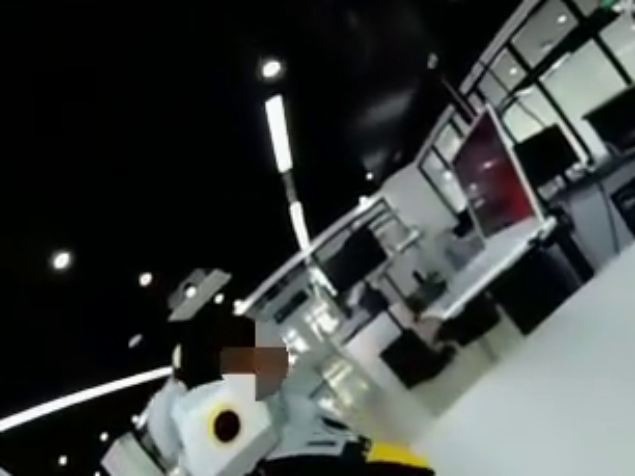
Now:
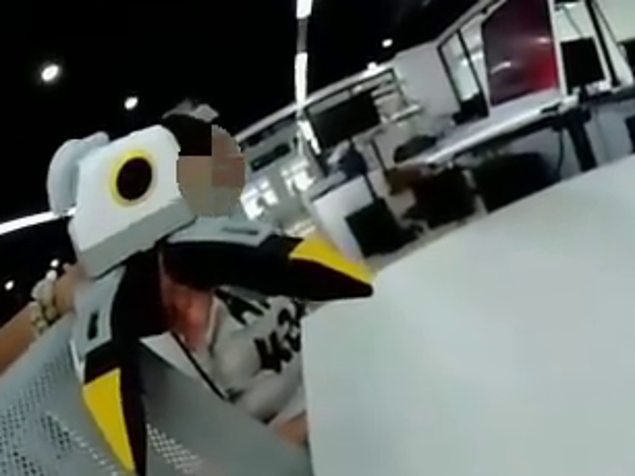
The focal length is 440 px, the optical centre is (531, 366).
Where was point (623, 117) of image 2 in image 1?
[608, 195]
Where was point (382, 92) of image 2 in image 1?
[380, 222]
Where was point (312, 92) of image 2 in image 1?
[314, 238]
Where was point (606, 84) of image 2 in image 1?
[584, 164]
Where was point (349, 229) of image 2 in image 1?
[386, 365]
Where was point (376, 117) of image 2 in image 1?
[381, 250]
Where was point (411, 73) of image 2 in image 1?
[402, 199]
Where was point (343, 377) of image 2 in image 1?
out of view
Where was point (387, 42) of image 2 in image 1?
[370, 175]
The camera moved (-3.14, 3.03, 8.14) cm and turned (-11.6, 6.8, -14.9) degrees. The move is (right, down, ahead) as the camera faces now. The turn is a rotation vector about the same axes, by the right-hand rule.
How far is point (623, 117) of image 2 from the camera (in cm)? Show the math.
Match in image 1: (608, 195)
Lens distortion: too large to triangulate
Estimated depth ~ 183.4 cm
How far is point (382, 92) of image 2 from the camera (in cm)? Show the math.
Match in image 1: (380, 222)
Lens distortion: too large to triangulate
Estimated depth ~ 433.6 cm
